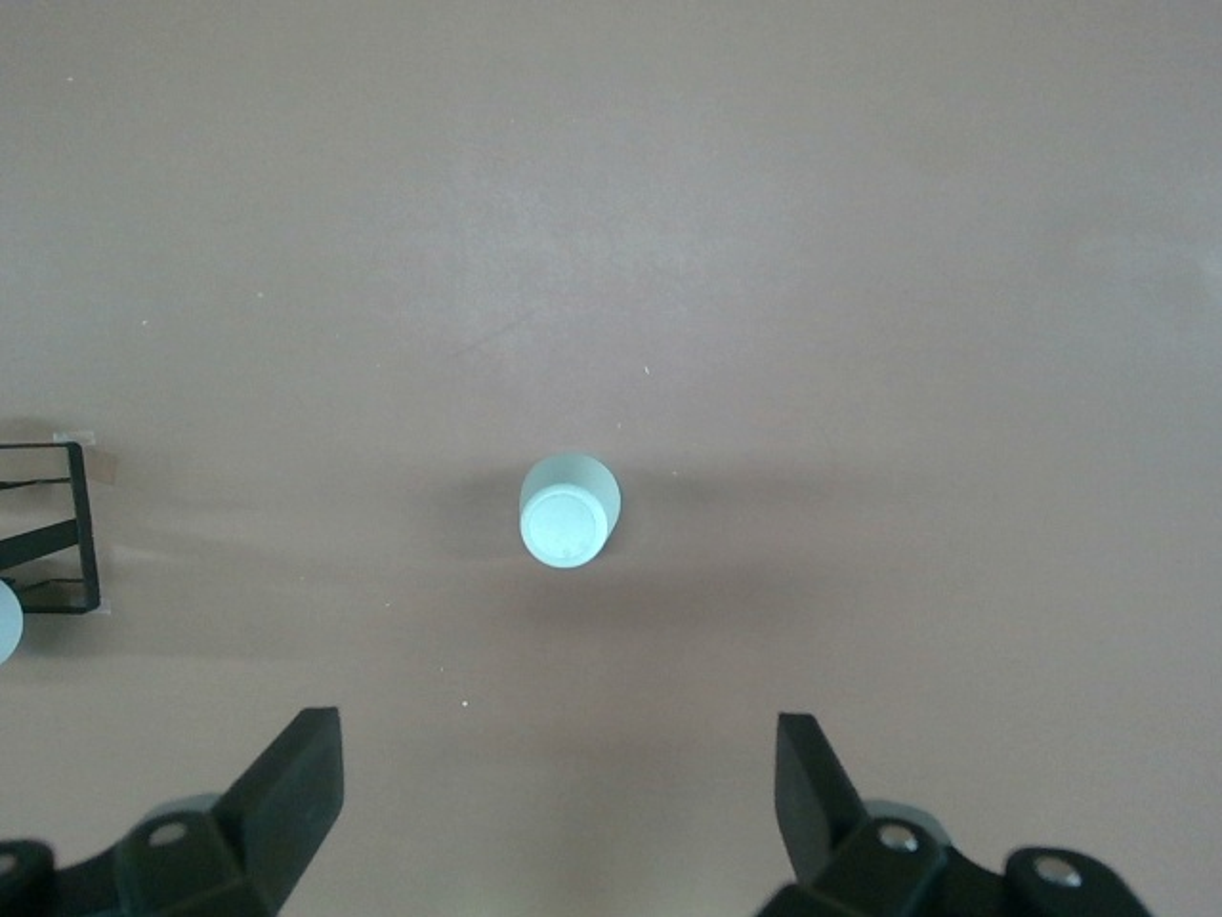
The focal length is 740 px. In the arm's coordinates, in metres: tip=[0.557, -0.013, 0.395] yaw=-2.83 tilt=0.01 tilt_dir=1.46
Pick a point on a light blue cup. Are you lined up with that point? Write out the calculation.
Light blue cup: at (569, 491)
Spot straight below the gripper: (595, 492)
Error right in the picture ≈ -0.016 m
Error up in the picture ≈ 0.003 m
Picture right, in the arm's axes = (cos(yaw), sin(yaw)) = (cos(-2.83), sin(-2.83)) = (-0.952, -0.307)
Picture up, in the arm's axes = (-sin(yaw), cos(yaw)) = (0.307, -0.952)
Move = error right × picture right + error up × picture up = -0.016 × (-0.952, -0.307) + 0.003 × (0.307, -0.952) = (0.016, 0.002) m
Target = tip + move = (0.557, -0.013) + (0.016, 0.002) = (0.573, -0.011) m
Distance to move = √(0.016² + 0.002²) = 0.016 m
Lined up (within 0.02 m)? 0.016 < 0.02, so yes
